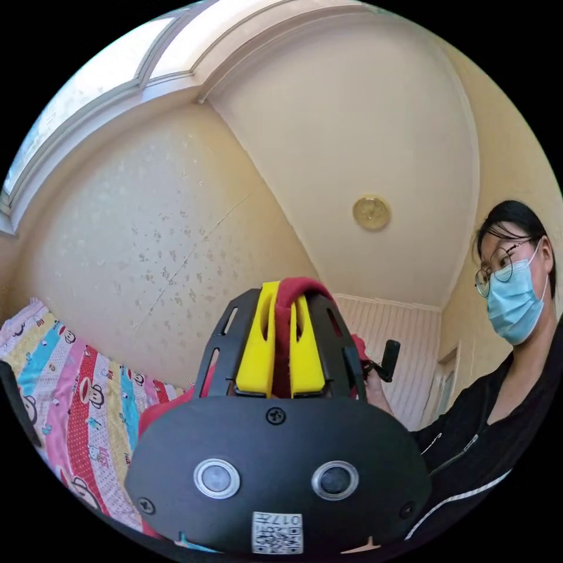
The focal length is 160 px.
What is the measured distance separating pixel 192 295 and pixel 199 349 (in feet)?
1.809

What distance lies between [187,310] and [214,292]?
1.072 feet

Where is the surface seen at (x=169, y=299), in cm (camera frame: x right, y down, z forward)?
(-99.6, 10.3, 123.9)

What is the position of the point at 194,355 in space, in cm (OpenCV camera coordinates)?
(-88.8, 66.9, 141.8)

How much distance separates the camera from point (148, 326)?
42.86 inches

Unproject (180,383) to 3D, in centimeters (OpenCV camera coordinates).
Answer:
(-103.4, 95.9, 128.9)

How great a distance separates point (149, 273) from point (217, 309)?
2.492ft

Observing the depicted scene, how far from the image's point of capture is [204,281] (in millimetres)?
1503

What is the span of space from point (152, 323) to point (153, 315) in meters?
0.067

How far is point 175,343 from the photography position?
1.273 meters

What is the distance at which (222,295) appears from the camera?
166.3 cm

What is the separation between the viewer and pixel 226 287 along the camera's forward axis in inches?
66.74

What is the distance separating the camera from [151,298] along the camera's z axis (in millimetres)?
1108

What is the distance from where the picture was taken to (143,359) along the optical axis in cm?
103.9

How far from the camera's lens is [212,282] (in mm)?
1563

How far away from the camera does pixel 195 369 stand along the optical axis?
1.414 m
